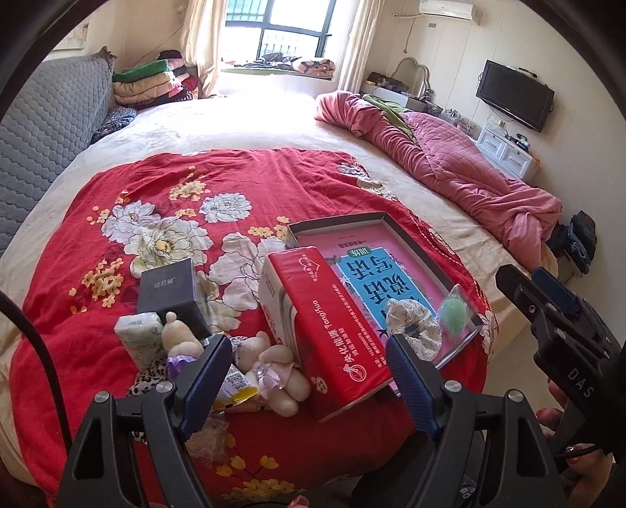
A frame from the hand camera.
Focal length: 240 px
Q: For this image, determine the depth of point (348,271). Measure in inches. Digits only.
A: 15
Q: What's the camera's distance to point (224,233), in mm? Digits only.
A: 388
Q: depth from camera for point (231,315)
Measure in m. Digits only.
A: 0.30
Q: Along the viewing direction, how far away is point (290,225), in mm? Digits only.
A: 384
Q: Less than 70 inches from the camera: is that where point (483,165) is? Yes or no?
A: yes
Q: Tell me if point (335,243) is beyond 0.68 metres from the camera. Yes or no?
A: no
